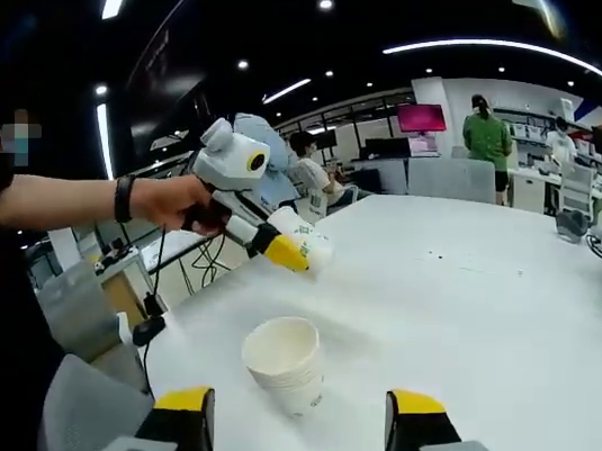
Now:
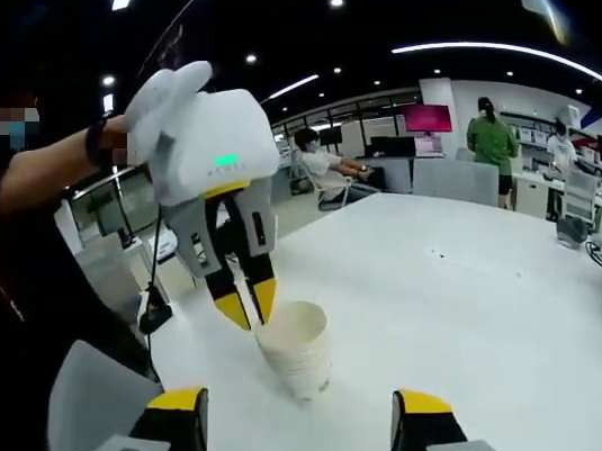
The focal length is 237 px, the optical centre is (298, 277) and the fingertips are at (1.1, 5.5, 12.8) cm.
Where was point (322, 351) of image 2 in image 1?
[310, 366]
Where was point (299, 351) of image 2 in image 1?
[288, 370]
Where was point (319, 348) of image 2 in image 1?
[306, 362]
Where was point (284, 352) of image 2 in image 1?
[271, 372]
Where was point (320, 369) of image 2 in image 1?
[311, 385]
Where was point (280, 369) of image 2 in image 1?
[269, 387]
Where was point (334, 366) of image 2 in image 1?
[327, 376]
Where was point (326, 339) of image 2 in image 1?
[317, 356]
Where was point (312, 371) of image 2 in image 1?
[303, 387]
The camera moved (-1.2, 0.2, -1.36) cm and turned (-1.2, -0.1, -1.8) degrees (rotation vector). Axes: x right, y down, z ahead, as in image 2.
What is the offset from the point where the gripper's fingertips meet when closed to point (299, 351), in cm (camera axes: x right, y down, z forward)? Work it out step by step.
Match in image 1: (288, 370)
Lens distortion: too large to triangulate
Depth by eye ≈ 19.8 cm
Right of the camera ≈ 0.1 cm
Down from the camera ≈ 6.4 cm
From the fingertips = (right, down, depth) - fingertips = (0.1, 6.4, 19.8) - (1.1, 5.5, 12.8) = (-1.0, 0.9, 7.0) cm
Between the fingers? no
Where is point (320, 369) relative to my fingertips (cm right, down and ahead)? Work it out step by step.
Match in image 1: (311, 385)
Lens distortion: small
With the camera's turn undone = (311, 385) rotated by (1.2, 0.1, 1.8) degrees = (308, 379)
Shift in x = 308 - 320 = -12 px
Pixels from centre = 308 - 298 = 10 px
Depth = (focal length · move right - pixels from centre · move ahead) / shift = (237 · (-1.2) - 10 · (-1.36)) / (-12) = (-284.4 - (-13.6)) / (-12) = -270.8 / (-12) = 22.6 cm
Right of the camera ≈ 2.2 cm
Down from the camera ≈ 9.2 cm
From the fingertips = (right, down, depth) - fingertips = (2.2, 9.2, 22.6) - (1.1, 5.5, 12.8) = (1.1, 3.7, 9.8) cm
Between the fingers? no
